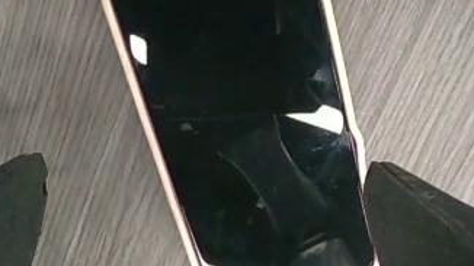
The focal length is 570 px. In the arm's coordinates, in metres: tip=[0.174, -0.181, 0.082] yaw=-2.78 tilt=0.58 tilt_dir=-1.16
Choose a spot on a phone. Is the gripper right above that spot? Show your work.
Phone: at (239, 105)
Where the gripper would land: (211, 103)
Error right in the image ~ 0.010 m
Error up in the image ~ -0.001 m
Image right, in the arm's axes = (cos(yaw), sin(yaw)) = (cos(-2.78), sin(-2.78)) = (-0.935, -0.354)
Image up, in the arm's axes = (-sin(yaw), cos(yaw)) = (0.354, -0.935)
Move = error right * image right + error up * image up = 0.010 * (-0.935, -0.354) + (-0.001) * (0.354, -0.935) = (-0.010, -0.003) m
New position = tip + move = (0.174, -0.181) + (-0.010, -0.003) = (0.164, -0.184) m
Length of the move = sqrt((-0.010)**2 + (-0.003)**2) = 0.010 m
Lined up (within 0.02 m)? 0.010 < 0.02, so yes
